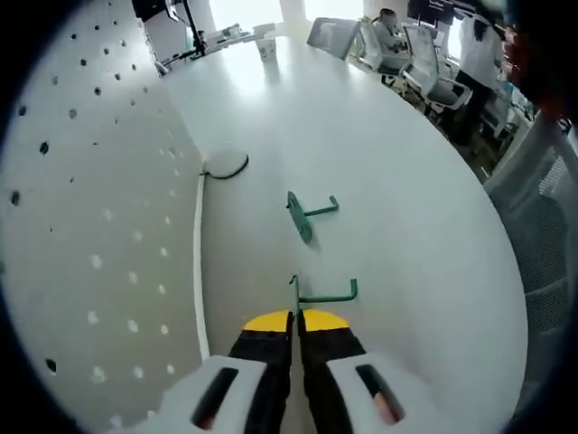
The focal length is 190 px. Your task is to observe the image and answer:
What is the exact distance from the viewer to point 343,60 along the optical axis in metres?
0.422

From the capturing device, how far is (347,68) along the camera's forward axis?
1.203ft

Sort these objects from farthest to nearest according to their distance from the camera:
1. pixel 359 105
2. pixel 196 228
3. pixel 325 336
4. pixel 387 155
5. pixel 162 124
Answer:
pixel 359 105, pixel 387 155, pixel 196 228, pixel 162 124, pixel 325 336

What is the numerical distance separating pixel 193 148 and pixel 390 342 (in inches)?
10.57

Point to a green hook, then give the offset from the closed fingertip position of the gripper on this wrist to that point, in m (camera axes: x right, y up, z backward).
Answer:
(319, 299), offset (0.022, -0.007, -0.007)

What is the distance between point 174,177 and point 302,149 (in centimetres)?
14.0

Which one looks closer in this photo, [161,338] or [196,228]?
[161,338]

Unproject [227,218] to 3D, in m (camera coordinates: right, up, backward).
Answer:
(-0.062, 0.003, -0.176)

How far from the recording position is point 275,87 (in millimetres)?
320

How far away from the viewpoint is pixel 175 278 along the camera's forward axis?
0.114 m

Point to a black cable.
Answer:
[236, 173]

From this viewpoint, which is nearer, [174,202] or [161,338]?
[161,338]

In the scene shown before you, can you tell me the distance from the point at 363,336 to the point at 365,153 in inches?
7.27

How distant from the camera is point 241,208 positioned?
17.9 centimetres

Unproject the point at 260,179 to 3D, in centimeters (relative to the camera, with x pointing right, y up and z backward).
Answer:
(-3.3, 4.3, -19.4)

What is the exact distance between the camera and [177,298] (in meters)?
0.108

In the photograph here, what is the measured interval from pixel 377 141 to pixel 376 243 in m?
0.137

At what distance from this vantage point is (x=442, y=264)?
0.128 meters

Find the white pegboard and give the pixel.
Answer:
(90, 226)

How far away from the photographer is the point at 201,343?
11.5 centimetres

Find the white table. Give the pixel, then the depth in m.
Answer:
(388, 173), 0.181 m
